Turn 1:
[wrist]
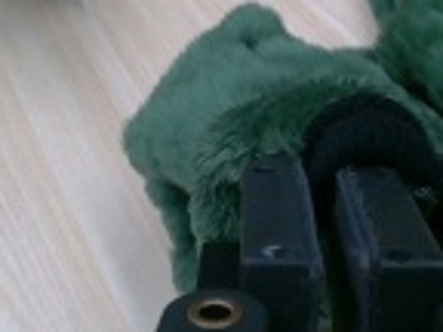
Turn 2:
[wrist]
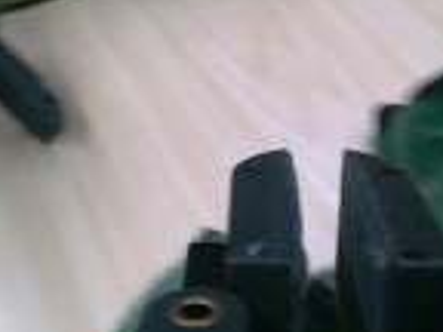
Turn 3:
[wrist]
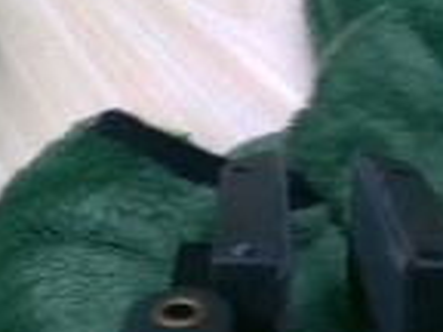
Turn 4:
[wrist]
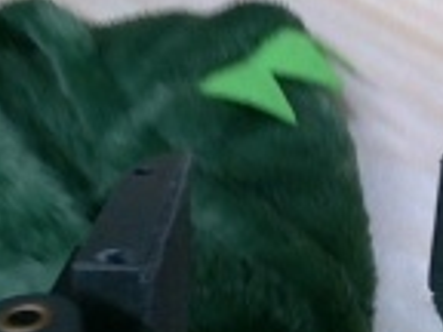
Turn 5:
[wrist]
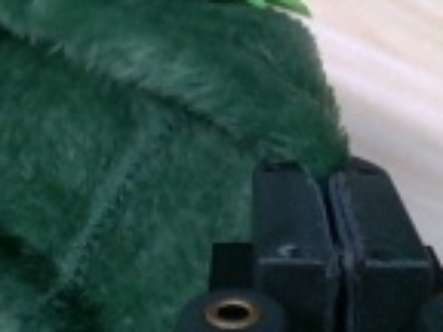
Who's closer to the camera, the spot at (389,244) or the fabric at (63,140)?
The spot at (389,244).
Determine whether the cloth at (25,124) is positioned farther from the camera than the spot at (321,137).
Yes.
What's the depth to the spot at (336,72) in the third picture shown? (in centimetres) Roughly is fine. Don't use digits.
Fifteen centimetres.
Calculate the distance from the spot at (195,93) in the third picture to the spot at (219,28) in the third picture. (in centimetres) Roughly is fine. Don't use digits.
Three centimetres.
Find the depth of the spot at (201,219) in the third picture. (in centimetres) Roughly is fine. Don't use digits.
Twelve centimetres.
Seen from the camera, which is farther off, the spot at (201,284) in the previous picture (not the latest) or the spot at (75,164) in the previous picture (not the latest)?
The spot at (75,164) in the previous picture (not the latest).
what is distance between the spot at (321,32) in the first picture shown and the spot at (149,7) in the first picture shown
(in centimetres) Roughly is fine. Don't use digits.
Seven centimetres.
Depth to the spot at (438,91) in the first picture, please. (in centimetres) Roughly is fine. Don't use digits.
Eighteen centimetres.
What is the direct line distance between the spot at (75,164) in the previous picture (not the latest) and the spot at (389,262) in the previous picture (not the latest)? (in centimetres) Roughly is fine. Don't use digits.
Eight centimetres.
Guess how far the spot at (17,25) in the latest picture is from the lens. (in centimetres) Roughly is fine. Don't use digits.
Thirteen centimetres.
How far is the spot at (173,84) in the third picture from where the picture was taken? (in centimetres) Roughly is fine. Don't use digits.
Twenty-one centimetres.
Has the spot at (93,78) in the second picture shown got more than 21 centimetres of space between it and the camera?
Yes.
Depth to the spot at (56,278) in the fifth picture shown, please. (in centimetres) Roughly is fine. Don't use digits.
Fourteen centimetres.
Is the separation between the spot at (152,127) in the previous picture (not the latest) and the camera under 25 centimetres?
Yes.
